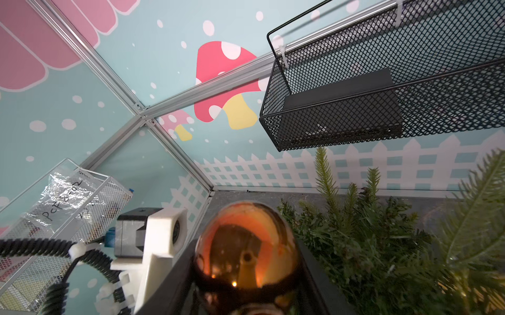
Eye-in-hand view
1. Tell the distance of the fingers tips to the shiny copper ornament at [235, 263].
34 mm.
